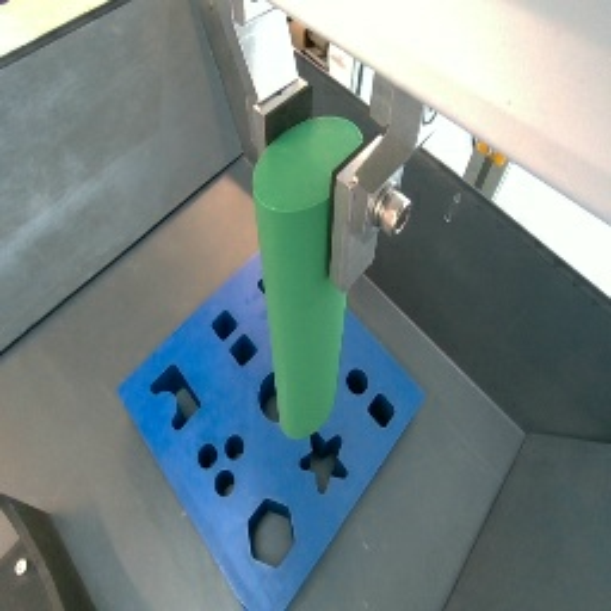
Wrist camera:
Please tell me the depth of the spot at pixel (x=559, y=492) as seen from the camera.
Answer: 36.2 centimeters
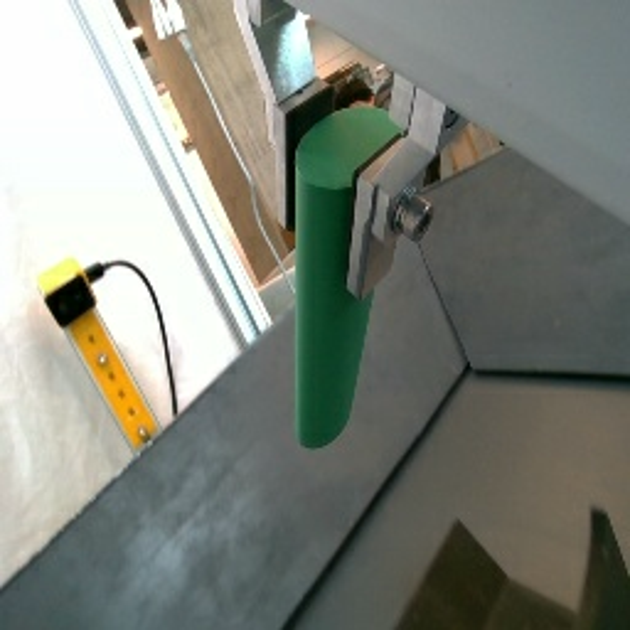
Please tell me the depth of the spot at pixel (x=311, y=237) as seen from the camera.
Answer: 12.7 centimeters
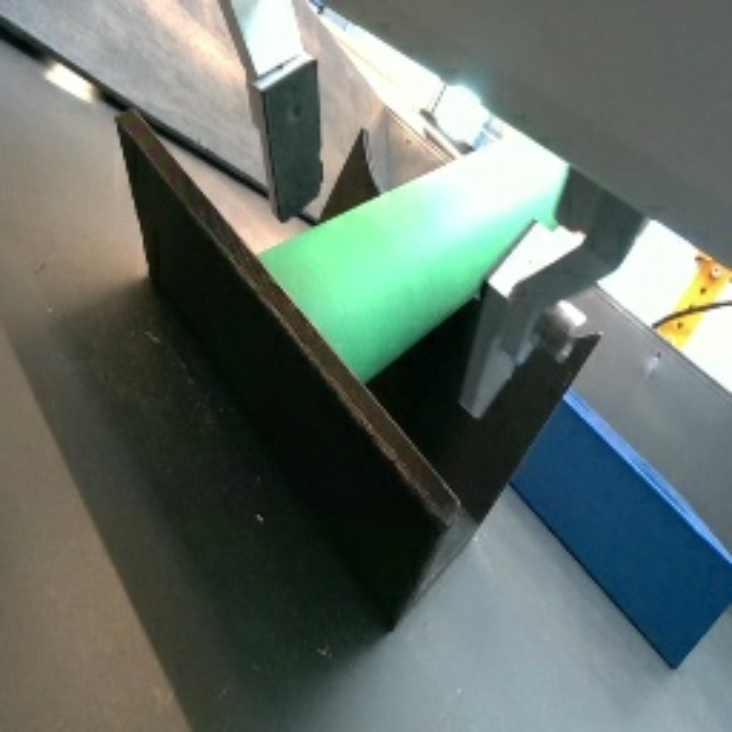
Please tell me the depth of the spot at pixel (x=127, y=353) as seen from the camera.
Answer: 11.9 centimeters
